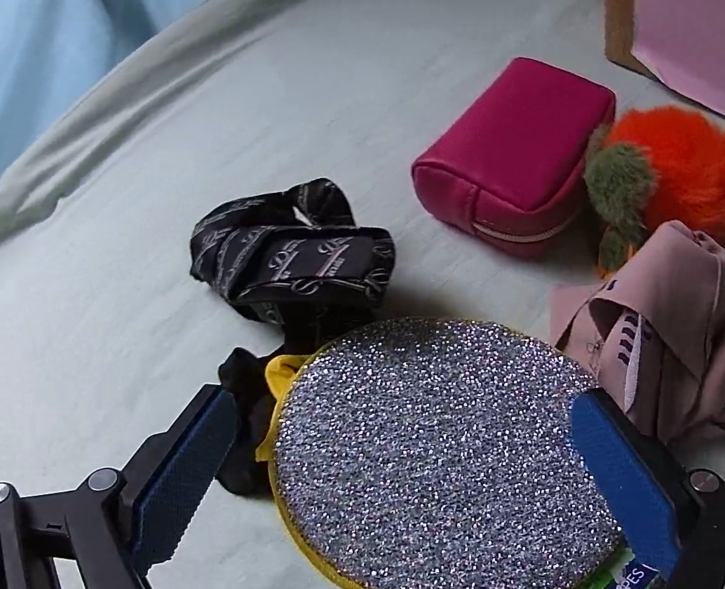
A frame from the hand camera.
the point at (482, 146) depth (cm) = 16.3
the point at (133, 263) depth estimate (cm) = 23.5
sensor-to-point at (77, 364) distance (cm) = 20.7
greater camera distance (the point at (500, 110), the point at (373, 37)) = point at (373, 37)
